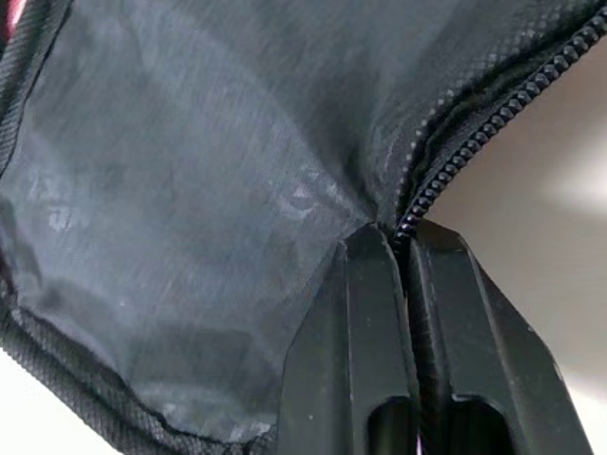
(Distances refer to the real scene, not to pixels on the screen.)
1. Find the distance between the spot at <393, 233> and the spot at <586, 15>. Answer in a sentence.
I get 1.6in.
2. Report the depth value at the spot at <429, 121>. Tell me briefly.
Close to 3.3in.
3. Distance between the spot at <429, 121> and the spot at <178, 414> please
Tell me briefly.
About 3.2in.
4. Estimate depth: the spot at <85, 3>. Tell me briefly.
5.5in from the camera.
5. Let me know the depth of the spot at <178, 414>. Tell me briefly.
About 4.9in.
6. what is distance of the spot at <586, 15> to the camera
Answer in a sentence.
The spot at <586, 15> sits about 2.9in away.
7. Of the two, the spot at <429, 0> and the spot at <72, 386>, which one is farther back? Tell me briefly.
Probably the spot at <72, 386>.
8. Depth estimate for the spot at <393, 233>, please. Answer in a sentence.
It's about 3.3in away.
